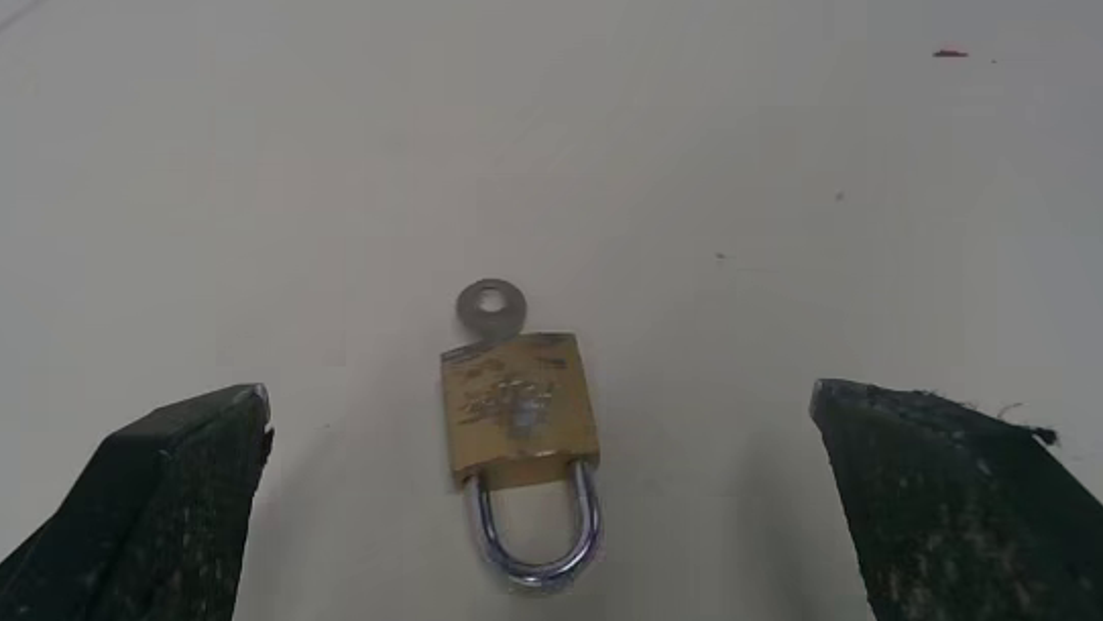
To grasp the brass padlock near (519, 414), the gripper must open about 0.9 inches.
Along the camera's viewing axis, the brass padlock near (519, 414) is 5.0 inches out.
